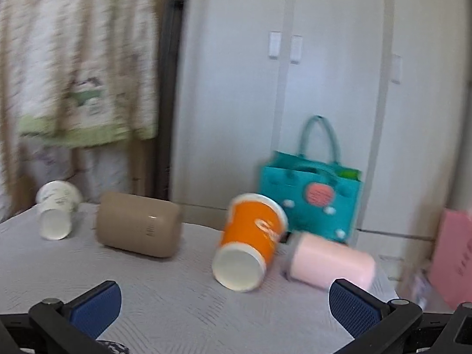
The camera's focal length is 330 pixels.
If the arm slides the white cup at (58,199) to the left in the image, does that move it toward or away from the orange cup at (257,223)? away from
After rotating the image a quarter turn to the left, would the orange cup at (257,223) sit above or below the white cup at (58,199)? above
